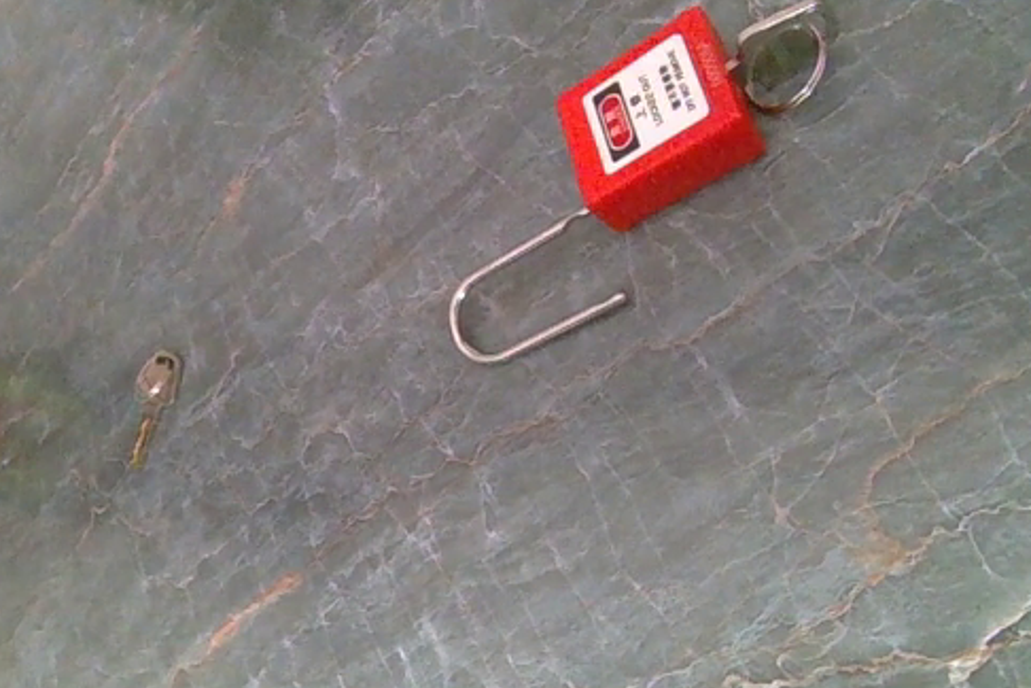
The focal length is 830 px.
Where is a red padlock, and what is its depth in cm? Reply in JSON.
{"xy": [660, 124], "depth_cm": 21.2}
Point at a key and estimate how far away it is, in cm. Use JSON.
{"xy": [160, 376], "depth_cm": 35.4}
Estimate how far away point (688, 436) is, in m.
0.215
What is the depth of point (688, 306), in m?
0.221
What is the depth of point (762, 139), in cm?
21.7
